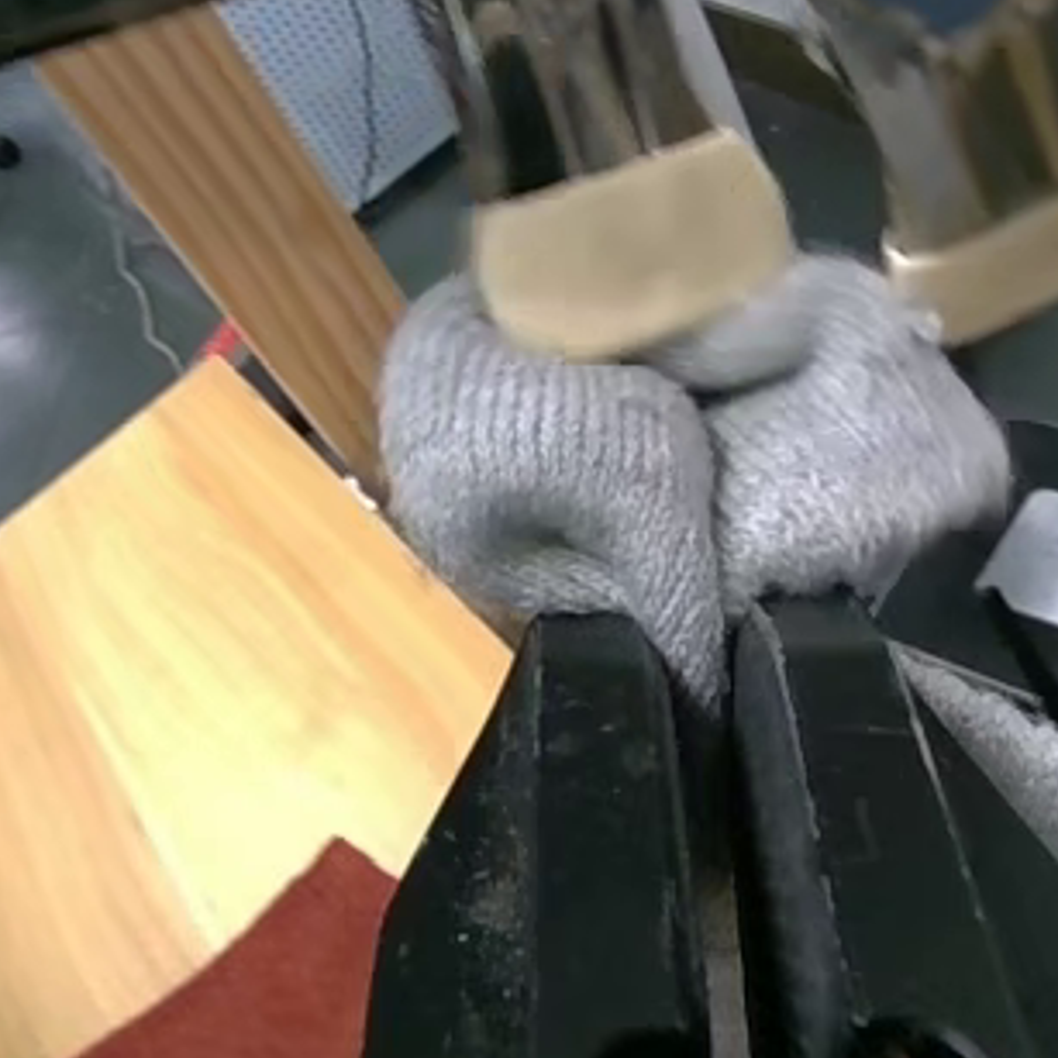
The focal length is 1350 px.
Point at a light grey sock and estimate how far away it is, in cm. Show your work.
Position in the image: (546, 477)
Opposite edges: (379, 400), (716, 558)
Size in pixels = sqrt((716 - 379)^2 + (558 - 400)^2) = 372 px
Real size: about 2.6 cm
Depth = focal length * real size / size in pixels = 1350 * 2.6 / 372 = 9.4 cm
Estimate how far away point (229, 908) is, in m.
0.331
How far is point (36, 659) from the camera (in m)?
0.428
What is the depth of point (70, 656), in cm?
42.2
